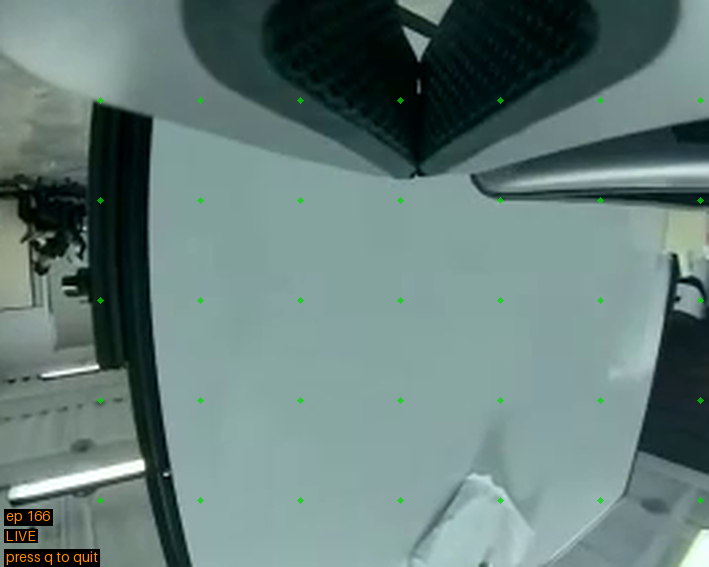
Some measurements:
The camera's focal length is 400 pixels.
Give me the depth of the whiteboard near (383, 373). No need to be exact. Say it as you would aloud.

Fifteen inches

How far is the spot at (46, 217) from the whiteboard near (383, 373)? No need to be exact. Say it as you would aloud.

Two hundred twenty-five inches

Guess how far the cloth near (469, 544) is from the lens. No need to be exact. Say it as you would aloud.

Nineteen inches

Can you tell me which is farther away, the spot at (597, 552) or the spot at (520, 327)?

The spot at (597, 552)

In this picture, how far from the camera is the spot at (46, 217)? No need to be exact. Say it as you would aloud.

One hundred seventy-nine inches

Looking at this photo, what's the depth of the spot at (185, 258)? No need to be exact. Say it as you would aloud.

Eleven inches

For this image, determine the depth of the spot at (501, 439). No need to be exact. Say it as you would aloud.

Twenty inches

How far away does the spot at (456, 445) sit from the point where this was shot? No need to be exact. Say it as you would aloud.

Eighteen inches

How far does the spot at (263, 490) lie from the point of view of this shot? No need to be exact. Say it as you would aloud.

Twelve inches

